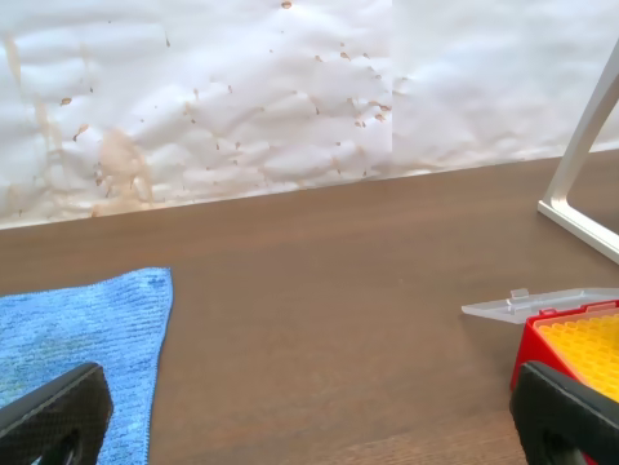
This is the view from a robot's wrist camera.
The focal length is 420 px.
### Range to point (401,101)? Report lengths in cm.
60.6 centimeters

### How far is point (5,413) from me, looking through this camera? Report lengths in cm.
7.2 centimeters

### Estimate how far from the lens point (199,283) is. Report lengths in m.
0.427 meters

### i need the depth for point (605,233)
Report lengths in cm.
45.0 centimeters

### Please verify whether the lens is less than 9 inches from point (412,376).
no

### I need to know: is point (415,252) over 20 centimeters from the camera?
yes

